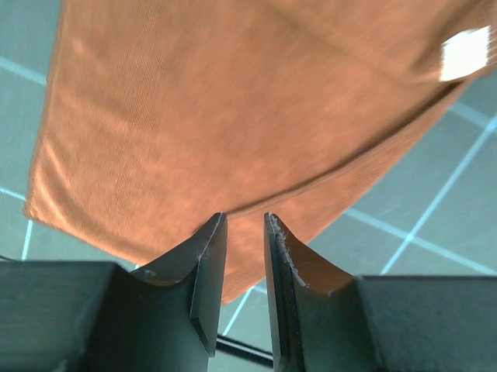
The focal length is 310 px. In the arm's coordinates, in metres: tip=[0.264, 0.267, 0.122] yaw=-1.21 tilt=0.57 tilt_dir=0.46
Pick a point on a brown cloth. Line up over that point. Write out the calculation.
Brown cloth: at (192, 108)
Where the gripper would land: (254, 168)
Error right in the image ≈ -0.049 m
Error up in the image ≈ 0.048 m
Image right, in the arm's axes = (cos(yaw), sin(yaw)) = (cos(-1.21), sin(-1.21)) = (0.353, -0.936)
Image up, in the arm's axes = (-sin(yaw), cos(yaw)) = (0.936, 0.353)
Move = error right × image right + error up × image up = -0.049 × (0.353, -0.936) + 0.048 × (0.936, 0.353) = (0.028, 0.063) m
Goal = tip + move = (0.264, 0.267) + (0.028, 0.063) = (0.292, 0.330) m
Distance to move = √(0.028² + 0.063²) = 0.069 m
Lined up to begin with (within 0.02 m)? 0.069 ≥ 0.02, so no
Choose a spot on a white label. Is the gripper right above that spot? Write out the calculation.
White label: at (464, 52)
Where the gripper would land: (254, 168)
Error right in the image ≈ 0.148 m
Error up in the image ≈ 0.089 m
Image right, in the arm's axes = (cos(yaw), sin(yaw)) = (cos(-1.21), sin(-1.21)) = (0.353, -0.936)
Image up, in the arm's axes = (-sin(yaw), cos(yaw)) = (0.936, 0.353)
Move = error right × image right + error up × image up = 0.148 × (0.353, -0.936) + 0.089 × (0.936, 0.353) = (0.136, -0.107) m
Goal = tip + move = (0.264, 0.267) + (0.136, -0.107) = (0.400, 0.160) m
Distance to move = √(0.136² + (-0.107)²) = 0.173 m
Lined up (within 0.02 m)? 0.173 ≥ 0.02, so no
